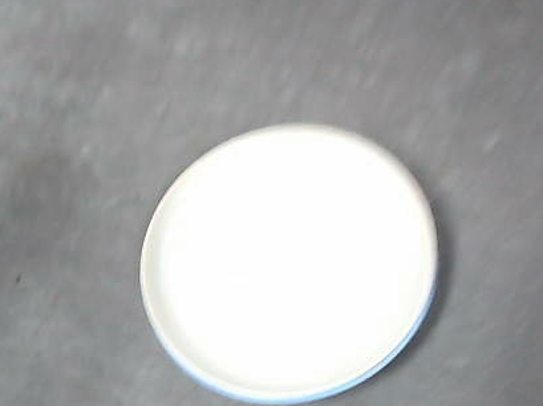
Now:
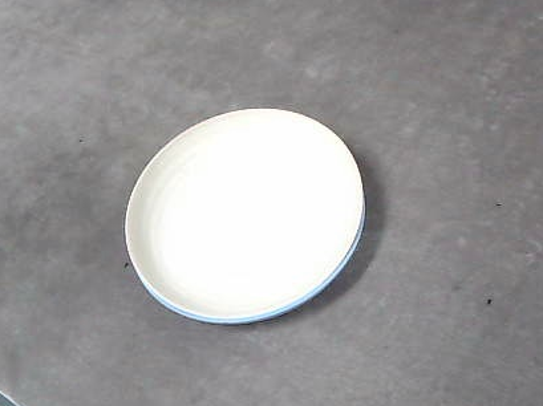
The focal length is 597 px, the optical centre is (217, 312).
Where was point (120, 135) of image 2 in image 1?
out of view
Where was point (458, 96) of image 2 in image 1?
[332, 47]
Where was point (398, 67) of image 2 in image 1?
[269, 24]
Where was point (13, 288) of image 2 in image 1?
out of view
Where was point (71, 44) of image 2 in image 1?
out of view
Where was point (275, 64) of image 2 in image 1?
[143, 38]
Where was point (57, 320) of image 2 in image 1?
out of view
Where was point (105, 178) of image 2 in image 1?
out of view
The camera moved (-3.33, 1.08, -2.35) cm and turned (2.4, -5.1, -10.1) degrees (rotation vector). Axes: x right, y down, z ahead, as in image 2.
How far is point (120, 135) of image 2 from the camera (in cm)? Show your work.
Same point in image 1: out of view, so can't triangulate
Depth ≈ 62.2 cm
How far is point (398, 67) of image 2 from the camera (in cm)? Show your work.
Same point in image 1: (269, 24)
Lens distortion: small
With the camera's turn undone = (269, 24) rotated by (-2.4, 5.1, 10.1) degrees = (369, 68)
Parallax in x = 369 - 398 = -29 px
Pixels from centre = 369 - 217 = 152 px
Depth = (focal length · move right - pixels from centre · move ahead) / parallax = (597 · (-3.33) - 152 · (-2.35)) / (-29) = (-1988.01 - (-357.2)) / (-29) = -1630.81 / (-29) = 56.2 cm
